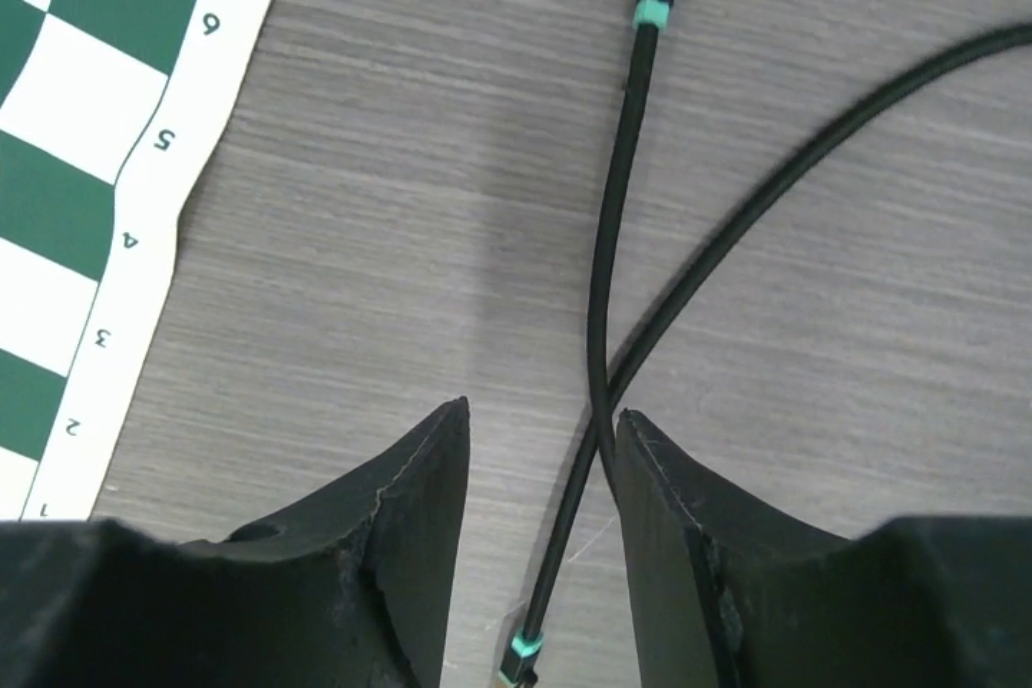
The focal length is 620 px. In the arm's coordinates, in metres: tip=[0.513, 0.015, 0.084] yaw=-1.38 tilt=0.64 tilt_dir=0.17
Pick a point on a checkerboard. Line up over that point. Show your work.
Checkerboard: at (86, 85)
Where the gripper would land: (536, 350)
Gap right in the image ≈ -0.136 m
Gap up in the image ≈ 0.083 m
Image right, in the arm's axes = (cos(yaw), sin(yaw)) = (cos(-1.38), sin(-1.38)) = (0.190, -0.982)
Image up, in the arm's axes = (-sin(yaw), cos(yaw)) = (0.982, 0.190)
Move = gap right × image right + gap up × image up = -0.136 × (0.190, -0.982) + 0.083 × (0.982, 0.190) = (0.056, 0.149) m
Goal = tip + move = (0.513, 0.015) + (0.056, 0.149) = (0.569, 0.164) m
Distance to move = √(0.056² + 0.149²) = 0.159 m
Lined up already (within 0.02 m)? 0.159 ≥ 0.02, so no
